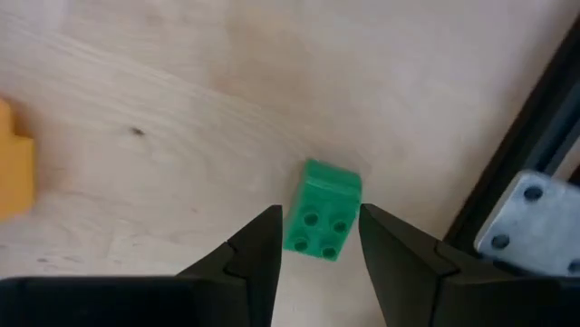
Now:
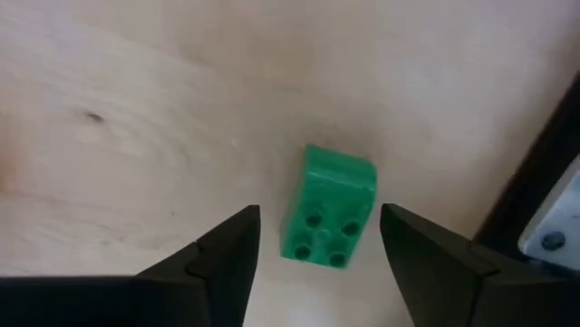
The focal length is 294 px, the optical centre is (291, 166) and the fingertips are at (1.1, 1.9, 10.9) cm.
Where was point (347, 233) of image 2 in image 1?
[337, 231]
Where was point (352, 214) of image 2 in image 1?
[342, 216]
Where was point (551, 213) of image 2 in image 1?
[497, 219]
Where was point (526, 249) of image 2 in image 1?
[479, 247]
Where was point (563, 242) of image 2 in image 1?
[507, 242]
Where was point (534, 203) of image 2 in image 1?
[487, 211]
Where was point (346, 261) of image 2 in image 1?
[336, 254]
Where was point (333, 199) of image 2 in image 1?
[327, 203]
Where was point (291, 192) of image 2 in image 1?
[292, 196]
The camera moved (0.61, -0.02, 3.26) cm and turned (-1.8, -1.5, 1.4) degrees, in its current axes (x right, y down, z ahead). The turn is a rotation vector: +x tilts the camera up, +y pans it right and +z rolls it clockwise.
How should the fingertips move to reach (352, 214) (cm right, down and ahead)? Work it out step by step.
Same point in image 1: (342, 216)
Lens distortion: small
Corrected for the turn = (342, 216) rotated by (1.8, 1.5, -1.4) degrees = (351, 205)
Parallax in y = 205 - 214 = -9 px, too small to triangulate
Depth ≈ 11.8 cm
Right of the camera = (x - centre x) * depth / focal length = (352 - 291) * 11.8 / 294 = 2.4 cm
Down from the camera = (y - centre y) * depth / focal length = (214 - 166) * 11.8 / 294 = 1.9 cm
Offset = (right, down, depth) - fingertips = (2.4, 1.9, 11.8) - (1.1, 1.9, 10.9) = (1.3, 0.0, 0.9) cm
Would closing now pinch that exact spot? maybe
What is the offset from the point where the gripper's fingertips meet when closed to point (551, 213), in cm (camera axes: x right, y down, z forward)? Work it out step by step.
Same point in image 1: (497, 219)
Lens distortion: small
Corrected for the turn = (497, 219) rotated by (1.8, 1.5, -1.4) degrees = (509, 205)
Parallax in x = 509 - 551 = -42 px
Pixels from centre = 509 - 291 = 218 px
Depth = (focal length * move right - pixels from centre * move ahead) / parallax = (294 * 0.61 - 218 * 3.26) / (-42) = (179.34 - 710.68) / (-42) = -531.34 / (-42) = 12.7 cm
Right of the camera ≈ 11.4 cm
Down from the camera ≈ 2.0 cm
Offset = (right, down, depth) - fingertips = (11.4, 2.0, 12.7) - (1.1, 1.9, 10.9) = (10.3, 0.1, 1.8) cm
Would closing now pinch that exact spot? no
